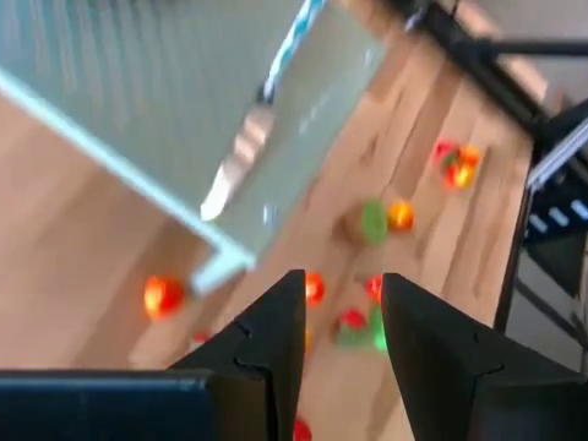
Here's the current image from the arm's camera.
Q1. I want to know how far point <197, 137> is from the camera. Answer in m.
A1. Around 0.228 m.

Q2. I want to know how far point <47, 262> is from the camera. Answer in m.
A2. Around 0.309 m.

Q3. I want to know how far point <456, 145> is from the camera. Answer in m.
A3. Around 0.550 m.

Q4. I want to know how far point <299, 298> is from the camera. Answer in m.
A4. Around 0.088 m.

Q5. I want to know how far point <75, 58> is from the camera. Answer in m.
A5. Around 0.210 m.

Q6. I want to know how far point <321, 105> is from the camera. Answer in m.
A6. Around 0.280 m.

